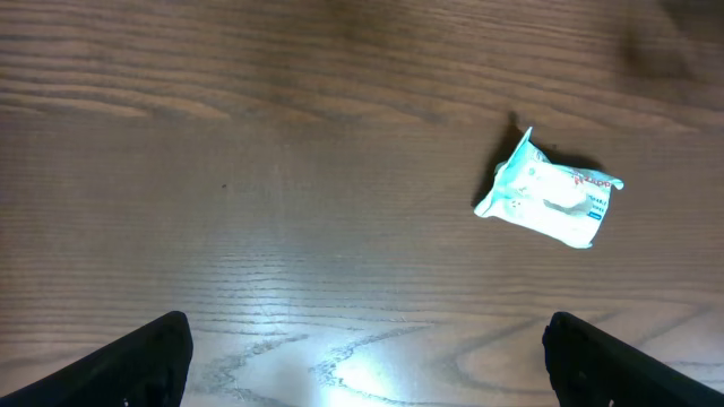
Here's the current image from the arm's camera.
* **distance, fingertips to the packet:** 265 mm
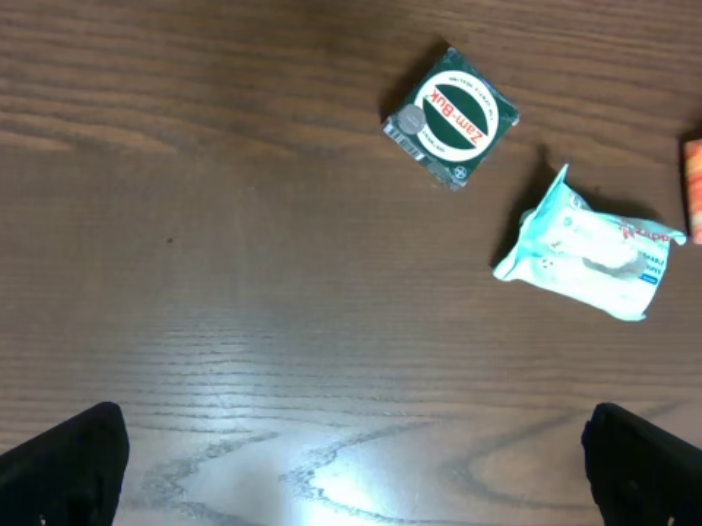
* **distance, fingertips to the dark green Zam-Buk packet:** 242 mm
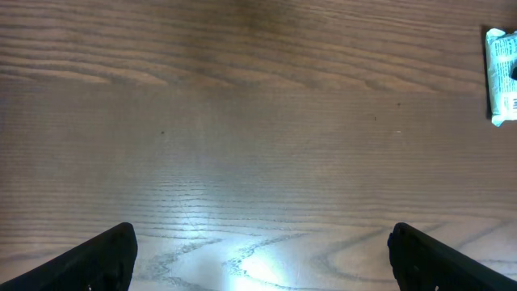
* **distance, fingertips to the wipes packet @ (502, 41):** 446 mm
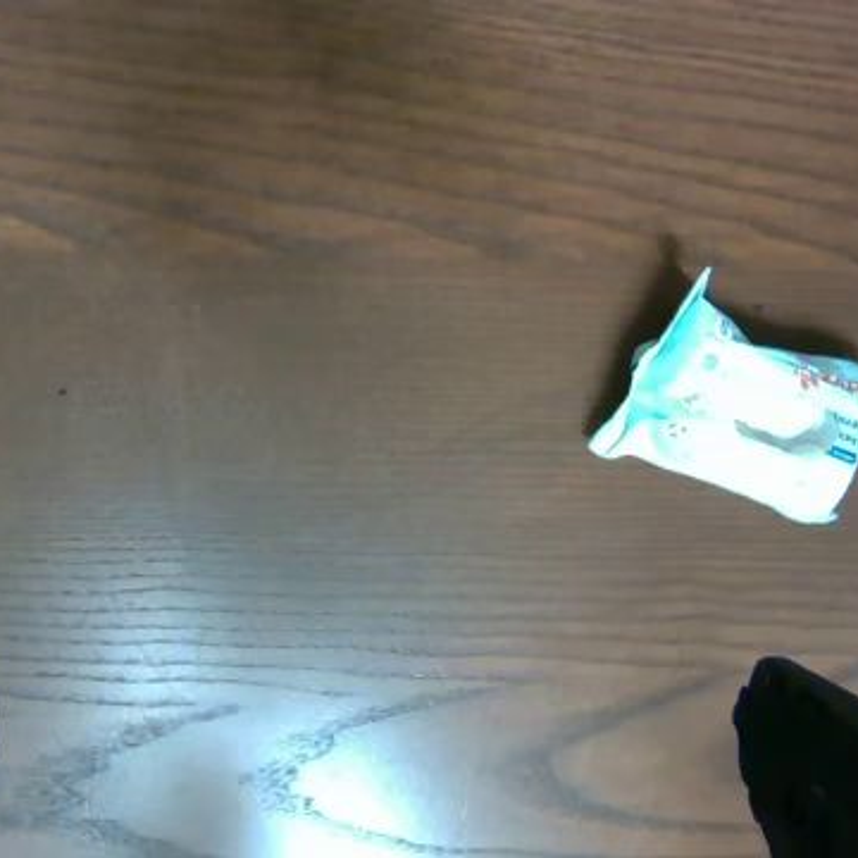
* **distance, fingertips to the packet:** 266 mm
